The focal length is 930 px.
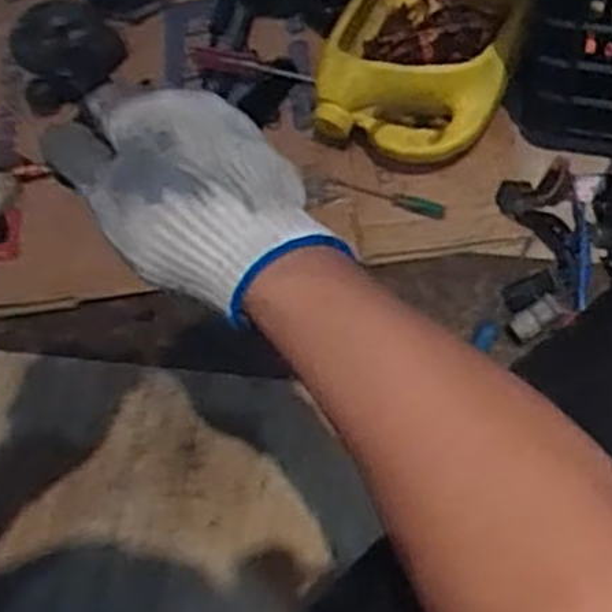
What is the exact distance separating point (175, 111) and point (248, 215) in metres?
0.056

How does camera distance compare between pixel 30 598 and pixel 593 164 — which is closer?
pixel 30 598

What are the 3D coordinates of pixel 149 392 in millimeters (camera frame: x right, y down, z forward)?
(-144, 80, 901)

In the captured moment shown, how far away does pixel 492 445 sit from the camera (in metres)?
0.336

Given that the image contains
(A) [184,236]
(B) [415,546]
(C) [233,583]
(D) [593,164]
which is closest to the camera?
(B) [415,546]

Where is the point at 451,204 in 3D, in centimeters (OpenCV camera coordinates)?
(14.4, -10.0, 91.3)

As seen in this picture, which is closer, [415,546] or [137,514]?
[415,546]

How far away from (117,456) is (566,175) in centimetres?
50.8

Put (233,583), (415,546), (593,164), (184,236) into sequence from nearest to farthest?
(415,546) < (184,236) < (233,583) < (593,164)

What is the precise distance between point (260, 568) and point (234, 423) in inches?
5.24

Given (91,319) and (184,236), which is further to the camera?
(91,319)

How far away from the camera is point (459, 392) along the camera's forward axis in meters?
0.349

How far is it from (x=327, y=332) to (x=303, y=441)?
19.96 inches

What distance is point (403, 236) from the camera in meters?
0.913

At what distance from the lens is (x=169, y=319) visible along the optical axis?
925 millimetres

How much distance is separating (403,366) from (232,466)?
1.751 feet

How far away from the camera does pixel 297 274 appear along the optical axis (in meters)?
0.369

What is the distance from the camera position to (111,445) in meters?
0.885

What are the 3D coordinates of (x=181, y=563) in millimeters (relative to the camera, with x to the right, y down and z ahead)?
(-105, 222, 836)

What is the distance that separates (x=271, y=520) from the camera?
841 mm

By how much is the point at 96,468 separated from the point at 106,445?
2.2 cm

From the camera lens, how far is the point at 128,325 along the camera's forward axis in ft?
3.053

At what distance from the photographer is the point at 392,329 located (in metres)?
0.359
